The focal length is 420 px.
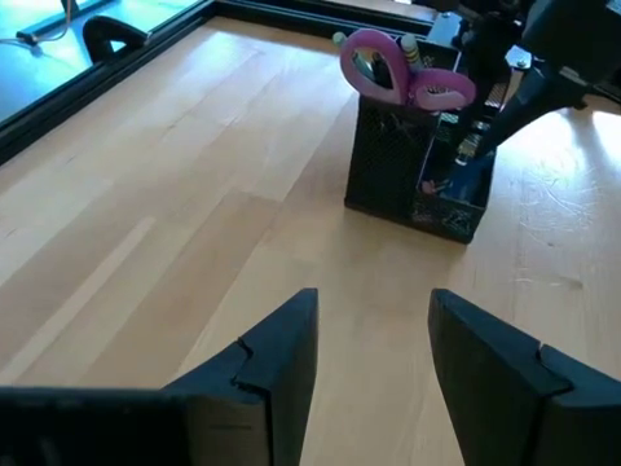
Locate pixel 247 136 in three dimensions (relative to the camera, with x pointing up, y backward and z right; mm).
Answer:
(93, -406, -60)

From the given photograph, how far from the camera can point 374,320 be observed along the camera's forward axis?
0.275m

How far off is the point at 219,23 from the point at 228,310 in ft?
1.503

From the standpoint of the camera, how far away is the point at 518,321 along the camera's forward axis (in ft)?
0.909

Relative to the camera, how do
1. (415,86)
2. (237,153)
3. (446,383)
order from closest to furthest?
(446,383) < (415,86) < (237,153)

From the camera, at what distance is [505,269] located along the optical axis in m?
0.307

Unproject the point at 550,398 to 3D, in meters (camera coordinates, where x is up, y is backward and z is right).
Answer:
(-0.022, -0.054, 0.032)

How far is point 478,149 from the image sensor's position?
12.19 inches

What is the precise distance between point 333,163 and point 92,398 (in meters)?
0.358

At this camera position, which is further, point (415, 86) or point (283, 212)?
point (283, 212)

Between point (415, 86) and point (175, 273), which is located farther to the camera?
point (175, 273)

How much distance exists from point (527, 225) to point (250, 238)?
225mm

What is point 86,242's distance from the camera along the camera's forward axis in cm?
31.1

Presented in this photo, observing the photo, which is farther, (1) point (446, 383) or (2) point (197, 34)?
(2) point (197, 34)

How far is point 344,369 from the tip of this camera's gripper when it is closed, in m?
0.156

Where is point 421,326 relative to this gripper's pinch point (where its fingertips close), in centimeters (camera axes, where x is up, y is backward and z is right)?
(-4.2, -16.4, 5.9)

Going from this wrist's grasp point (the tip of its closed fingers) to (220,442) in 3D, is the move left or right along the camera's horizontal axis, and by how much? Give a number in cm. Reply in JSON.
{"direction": "left", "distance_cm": 2.4}

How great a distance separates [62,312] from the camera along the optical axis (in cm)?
27.2

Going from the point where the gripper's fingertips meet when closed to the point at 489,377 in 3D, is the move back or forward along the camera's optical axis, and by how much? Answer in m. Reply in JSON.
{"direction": "back", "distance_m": 0.040}

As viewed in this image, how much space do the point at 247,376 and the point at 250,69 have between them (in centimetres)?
48.7

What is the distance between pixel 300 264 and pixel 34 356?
173mm

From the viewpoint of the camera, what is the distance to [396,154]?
0.295 meters

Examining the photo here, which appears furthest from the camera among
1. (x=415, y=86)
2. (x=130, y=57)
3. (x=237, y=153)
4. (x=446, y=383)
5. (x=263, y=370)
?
(x=130, y=57)

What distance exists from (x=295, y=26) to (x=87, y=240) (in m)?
0.408

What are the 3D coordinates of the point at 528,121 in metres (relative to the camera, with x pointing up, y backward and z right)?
(0.077, -0.283, 0.151)

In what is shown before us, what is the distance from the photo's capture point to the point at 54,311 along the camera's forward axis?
0.893ft

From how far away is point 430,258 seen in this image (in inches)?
12.28
